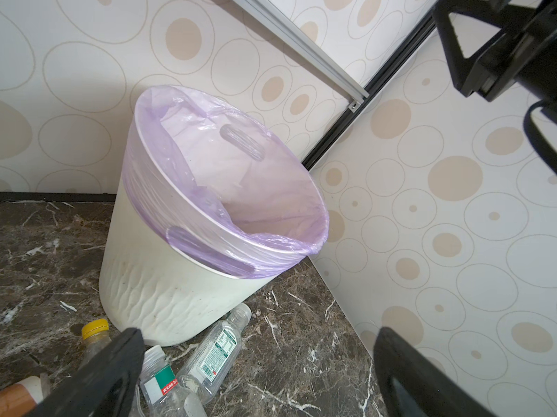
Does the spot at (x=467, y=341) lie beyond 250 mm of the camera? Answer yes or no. yes
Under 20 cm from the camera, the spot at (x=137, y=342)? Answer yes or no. yes
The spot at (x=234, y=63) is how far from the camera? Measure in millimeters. 441 mm
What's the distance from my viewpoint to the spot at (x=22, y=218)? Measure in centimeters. 34 cm
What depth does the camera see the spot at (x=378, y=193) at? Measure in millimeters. 734 mm
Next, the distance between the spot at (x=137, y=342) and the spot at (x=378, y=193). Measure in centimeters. 74 cm
